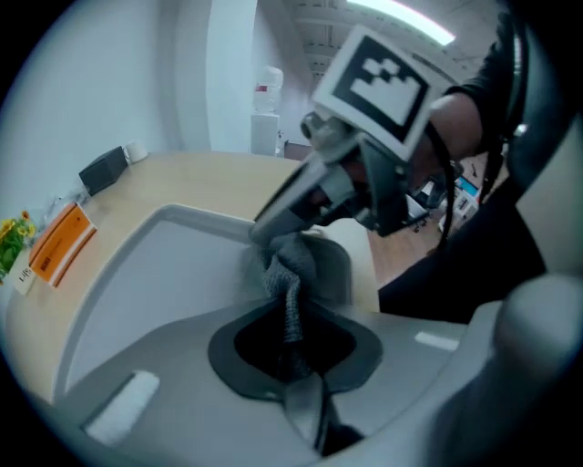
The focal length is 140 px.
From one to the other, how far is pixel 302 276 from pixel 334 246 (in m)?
0.048

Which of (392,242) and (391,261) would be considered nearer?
(391,261)

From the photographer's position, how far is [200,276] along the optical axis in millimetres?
115

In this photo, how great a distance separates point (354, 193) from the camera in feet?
0.320

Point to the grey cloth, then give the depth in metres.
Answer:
(290, 275), 0.119 metres

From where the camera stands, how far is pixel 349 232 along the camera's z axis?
0.202 metres

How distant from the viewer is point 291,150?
3.198 m

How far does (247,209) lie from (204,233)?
3.37 inches

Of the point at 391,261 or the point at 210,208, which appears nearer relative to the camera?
the point at 210,208

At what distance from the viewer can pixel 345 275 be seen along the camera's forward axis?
12.8 cm

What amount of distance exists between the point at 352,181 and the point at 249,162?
338 mm

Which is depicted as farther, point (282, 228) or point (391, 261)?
point (391, 261)

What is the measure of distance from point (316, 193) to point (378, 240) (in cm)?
168.5

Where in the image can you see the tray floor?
(155,275)

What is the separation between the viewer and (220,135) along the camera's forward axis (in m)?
0.772

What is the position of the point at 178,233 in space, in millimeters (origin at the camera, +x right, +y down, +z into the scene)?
(-144, 4, 143)

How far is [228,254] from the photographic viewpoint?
0.136m

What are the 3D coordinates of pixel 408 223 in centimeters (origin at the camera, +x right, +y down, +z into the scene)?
(11.4, -0.7, 11.1)

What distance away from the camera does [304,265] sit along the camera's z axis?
0.419ft
